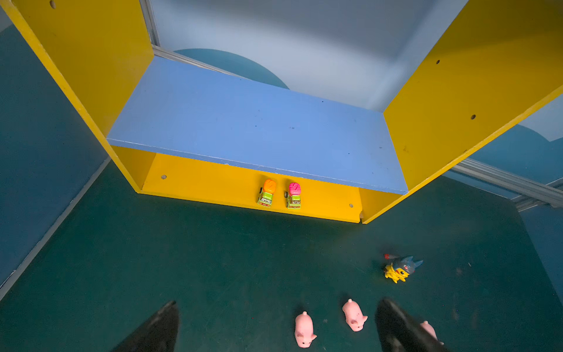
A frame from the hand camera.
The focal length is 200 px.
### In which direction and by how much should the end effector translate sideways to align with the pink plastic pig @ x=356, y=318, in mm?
Right by 140 mm.

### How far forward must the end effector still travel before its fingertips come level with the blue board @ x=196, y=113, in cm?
28 cm.

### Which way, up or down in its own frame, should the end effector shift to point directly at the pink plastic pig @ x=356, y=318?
Down.

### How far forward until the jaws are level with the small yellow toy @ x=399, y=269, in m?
0.22 m.

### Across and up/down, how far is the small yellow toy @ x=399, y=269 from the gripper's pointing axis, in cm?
Right by 24 cm and down by 22 cm.

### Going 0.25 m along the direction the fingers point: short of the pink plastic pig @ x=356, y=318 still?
No.

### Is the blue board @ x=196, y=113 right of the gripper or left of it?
Left.

